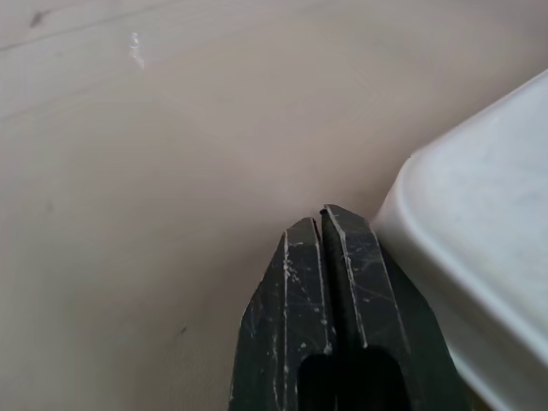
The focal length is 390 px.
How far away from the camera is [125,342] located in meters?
0.083

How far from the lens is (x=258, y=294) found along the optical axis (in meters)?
0.065

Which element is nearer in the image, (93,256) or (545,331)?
(545,331)

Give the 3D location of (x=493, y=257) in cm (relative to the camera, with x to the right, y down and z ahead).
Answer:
(4.2, 1.0, 7.2)

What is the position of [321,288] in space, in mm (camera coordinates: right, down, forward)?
(8, 14, 64)

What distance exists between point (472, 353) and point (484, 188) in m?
0.036

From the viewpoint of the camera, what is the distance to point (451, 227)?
7.5 cm

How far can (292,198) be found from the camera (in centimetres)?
11.1

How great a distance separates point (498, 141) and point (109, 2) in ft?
0.524

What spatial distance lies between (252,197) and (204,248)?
0.021 meters

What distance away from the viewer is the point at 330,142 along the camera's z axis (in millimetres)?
125

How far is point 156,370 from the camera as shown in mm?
82

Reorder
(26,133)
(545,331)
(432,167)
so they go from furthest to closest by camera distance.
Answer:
(26,133), (432,167), (545,331)

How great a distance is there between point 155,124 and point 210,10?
73mm

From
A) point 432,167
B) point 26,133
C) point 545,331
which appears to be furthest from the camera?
point 26,133

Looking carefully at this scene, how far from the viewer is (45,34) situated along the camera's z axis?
14.9 centimetres

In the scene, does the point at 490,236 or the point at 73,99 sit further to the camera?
the point at 73,99

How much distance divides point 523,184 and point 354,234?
0.046 m

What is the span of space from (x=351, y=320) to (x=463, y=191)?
0.139 ft

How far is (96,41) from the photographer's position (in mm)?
148

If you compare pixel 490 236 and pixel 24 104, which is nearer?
pixel 490 236

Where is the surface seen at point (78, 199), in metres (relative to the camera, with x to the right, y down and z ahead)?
(-0.052, -0.002, 0.106)

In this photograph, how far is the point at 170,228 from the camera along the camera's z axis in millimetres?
103
